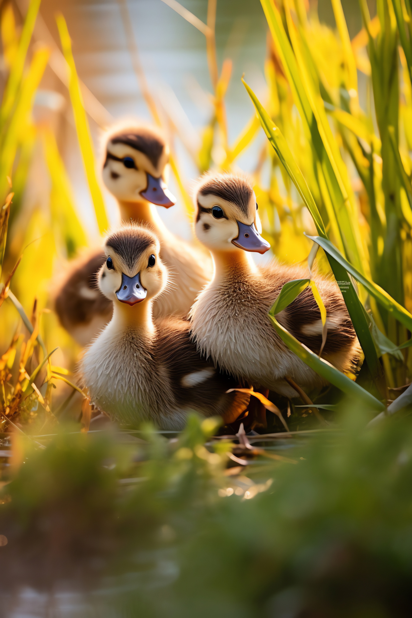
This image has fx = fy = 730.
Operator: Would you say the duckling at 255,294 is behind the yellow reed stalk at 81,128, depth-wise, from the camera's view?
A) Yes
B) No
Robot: B
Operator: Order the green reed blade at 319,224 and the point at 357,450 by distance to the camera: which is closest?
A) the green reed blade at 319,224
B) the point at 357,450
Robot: B
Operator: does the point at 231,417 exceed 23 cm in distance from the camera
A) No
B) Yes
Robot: B
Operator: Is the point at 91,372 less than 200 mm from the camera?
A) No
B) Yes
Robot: A
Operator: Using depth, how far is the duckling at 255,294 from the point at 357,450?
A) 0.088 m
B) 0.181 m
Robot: B
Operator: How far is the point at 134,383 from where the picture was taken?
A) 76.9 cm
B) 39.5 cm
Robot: B
